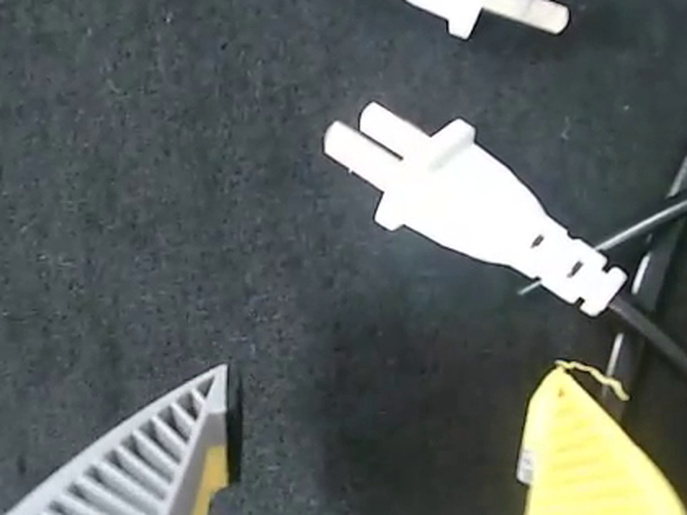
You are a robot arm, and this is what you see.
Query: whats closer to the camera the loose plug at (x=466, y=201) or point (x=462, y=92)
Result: I'd say the loose plug at (x=466, y=201).
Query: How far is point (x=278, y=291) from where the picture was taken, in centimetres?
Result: Looks like 14.8 centimetres.
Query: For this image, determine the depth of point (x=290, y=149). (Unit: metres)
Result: Somewhere near 0.152 metres.
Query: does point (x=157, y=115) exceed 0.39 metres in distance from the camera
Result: No
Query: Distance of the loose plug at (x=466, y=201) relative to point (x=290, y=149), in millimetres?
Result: They're about 44 millimetres apart.
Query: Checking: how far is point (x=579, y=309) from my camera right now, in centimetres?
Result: Roughly 13.5 centimetres from the viewpoint.
